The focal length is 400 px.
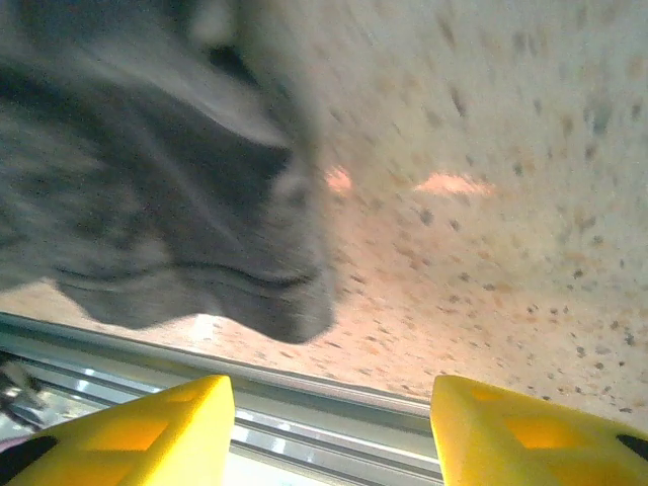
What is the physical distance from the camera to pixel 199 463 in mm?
72

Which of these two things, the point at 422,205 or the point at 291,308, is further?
the point at 291,308

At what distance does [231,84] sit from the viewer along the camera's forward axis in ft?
0.309

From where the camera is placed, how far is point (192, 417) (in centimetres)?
7.0

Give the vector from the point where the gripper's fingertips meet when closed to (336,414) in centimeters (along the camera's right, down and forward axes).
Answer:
(0.4, 4.3, 9.0)

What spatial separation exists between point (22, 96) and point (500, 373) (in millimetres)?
164

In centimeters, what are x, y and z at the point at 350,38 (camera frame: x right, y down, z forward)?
(0.5, -4.4, 8.3)

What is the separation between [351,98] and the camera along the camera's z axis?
9.0 centimetres

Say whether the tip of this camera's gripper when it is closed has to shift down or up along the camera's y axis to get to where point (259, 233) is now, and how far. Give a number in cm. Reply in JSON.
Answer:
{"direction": "up", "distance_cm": 3.9}

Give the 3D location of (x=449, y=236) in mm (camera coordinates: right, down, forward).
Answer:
(32, -3, 102)

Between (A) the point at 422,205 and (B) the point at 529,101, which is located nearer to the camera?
(B) the point at 529,101

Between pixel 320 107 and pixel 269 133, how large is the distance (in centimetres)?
1.5

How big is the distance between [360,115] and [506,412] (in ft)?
0.225

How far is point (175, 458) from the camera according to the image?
6.2cm

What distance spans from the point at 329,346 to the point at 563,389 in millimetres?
77

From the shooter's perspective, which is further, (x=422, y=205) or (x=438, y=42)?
(x=422, y=205)

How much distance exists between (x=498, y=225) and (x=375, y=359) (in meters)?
0.071

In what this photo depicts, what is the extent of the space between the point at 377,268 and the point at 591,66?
0.070 meters

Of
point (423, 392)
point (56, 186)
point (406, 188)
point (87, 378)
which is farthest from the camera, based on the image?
point (87, 378)

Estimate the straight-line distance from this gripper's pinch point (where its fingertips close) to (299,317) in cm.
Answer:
3.7

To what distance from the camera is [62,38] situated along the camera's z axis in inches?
3.79

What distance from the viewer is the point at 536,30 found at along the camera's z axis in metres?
0.071

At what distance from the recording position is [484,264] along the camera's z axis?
0.104 metres

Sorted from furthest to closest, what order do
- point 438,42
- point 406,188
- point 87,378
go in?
point 87,378
point 406,188
point 438,42

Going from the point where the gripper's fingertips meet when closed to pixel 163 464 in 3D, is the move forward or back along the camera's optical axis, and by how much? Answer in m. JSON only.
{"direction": "back", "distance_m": 0.035}

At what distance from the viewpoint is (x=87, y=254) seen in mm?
133

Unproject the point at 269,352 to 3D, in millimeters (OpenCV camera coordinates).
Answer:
(-24, 45, 168)
